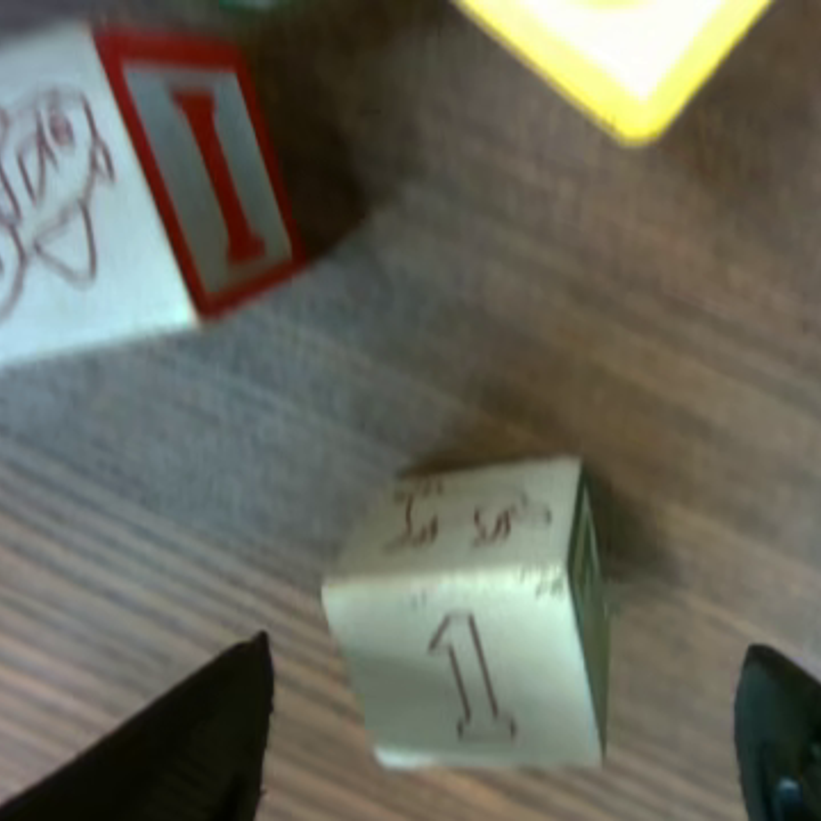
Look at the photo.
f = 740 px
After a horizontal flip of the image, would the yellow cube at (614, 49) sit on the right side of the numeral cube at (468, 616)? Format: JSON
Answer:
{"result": "no"}
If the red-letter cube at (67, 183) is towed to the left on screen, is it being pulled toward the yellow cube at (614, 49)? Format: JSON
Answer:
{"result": "no"}
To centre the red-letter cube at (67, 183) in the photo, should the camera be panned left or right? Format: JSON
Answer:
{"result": "left"}
